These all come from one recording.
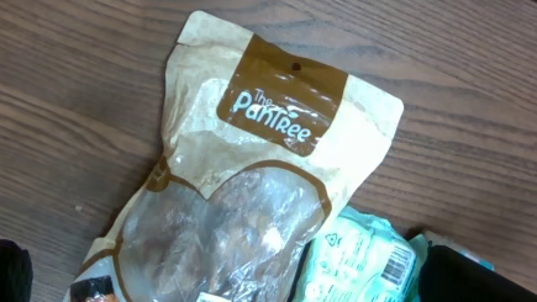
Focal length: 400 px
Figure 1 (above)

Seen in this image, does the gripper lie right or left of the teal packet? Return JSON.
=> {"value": "left"}
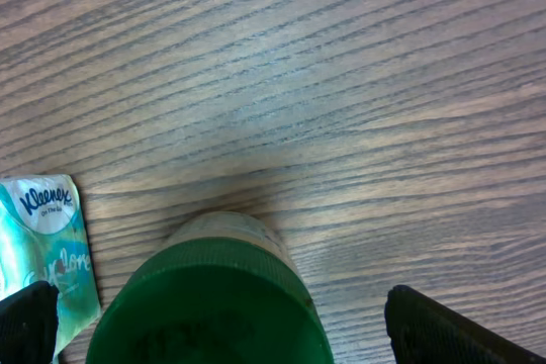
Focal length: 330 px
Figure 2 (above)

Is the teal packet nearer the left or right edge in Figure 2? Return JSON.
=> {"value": "left"}
